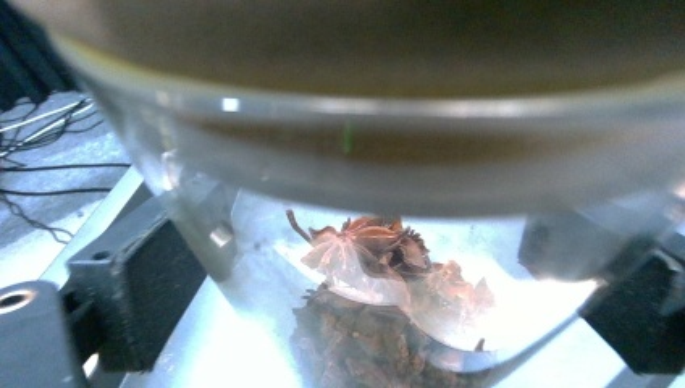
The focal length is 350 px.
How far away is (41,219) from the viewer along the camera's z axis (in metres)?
1.343

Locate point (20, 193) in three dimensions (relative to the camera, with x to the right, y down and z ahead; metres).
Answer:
(-1.331, -0.005, 1.436)

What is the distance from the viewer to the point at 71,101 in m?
1.863

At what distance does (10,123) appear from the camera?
1.755 m

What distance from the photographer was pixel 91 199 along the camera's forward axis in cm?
139.4

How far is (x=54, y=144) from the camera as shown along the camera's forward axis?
1.631 meters

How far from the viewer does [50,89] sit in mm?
1934

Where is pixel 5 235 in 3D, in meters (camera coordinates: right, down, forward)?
(-1.258, 0.152, 1.300)

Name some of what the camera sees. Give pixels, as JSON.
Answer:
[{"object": "star anise", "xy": [364, 246]}, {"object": "jar", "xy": [380, 162]}]

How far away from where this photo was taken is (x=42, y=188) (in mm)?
1448

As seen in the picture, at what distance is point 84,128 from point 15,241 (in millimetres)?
656

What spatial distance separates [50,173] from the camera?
150.2cm
